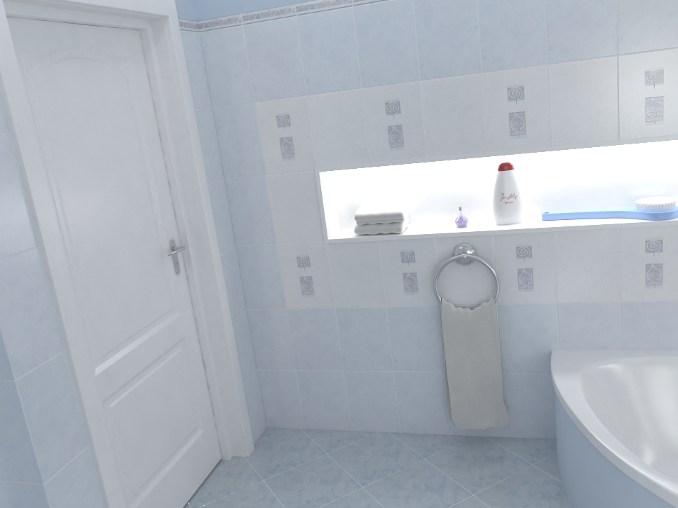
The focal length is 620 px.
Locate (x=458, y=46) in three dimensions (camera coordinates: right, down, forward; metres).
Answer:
(0.48, -0.84, 2.52)

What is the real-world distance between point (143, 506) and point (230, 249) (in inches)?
46.5

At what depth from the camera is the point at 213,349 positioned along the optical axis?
2928 mm

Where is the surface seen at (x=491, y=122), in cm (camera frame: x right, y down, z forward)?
(63, -54, 256)

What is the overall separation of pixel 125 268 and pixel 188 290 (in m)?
0.46

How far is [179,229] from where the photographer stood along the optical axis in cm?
276

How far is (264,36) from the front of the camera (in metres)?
2.73

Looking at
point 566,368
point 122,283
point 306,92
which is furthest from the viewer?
point 306,92

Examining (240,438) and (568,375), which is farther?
(240,438)

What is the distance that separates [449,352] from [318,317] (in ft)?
2.14

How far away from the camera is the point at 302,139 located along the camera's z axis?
9.21 ft

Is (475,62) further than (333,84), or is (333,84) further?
(333,84)

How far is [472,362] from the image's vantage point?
9.22ft

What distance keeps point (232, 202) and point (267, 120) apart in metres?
0.44

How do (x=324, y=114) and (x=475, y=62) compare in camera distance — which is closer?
(x=475, y=62)

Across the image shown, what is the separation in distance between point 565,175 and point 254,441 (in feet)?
6.46

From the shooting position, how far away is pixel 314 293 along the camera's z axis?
9.86 ft

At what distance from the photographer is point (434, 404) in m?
2.99

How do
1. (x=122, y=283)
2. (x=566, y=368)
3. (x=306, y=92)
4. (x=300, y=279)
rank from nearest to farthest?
1. (x=122, y=283)
2. (x=566, y=368)
3. (x=306, y=92)
4. (x=300, y=279)

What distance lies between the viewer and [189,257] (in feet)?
9.14

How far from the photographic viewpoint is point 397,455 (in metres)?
2.90

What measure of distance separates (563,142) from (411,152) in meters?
0.62

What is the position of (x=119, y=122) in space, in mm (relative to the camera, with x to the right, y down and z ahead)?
(-852, -512, 2412)
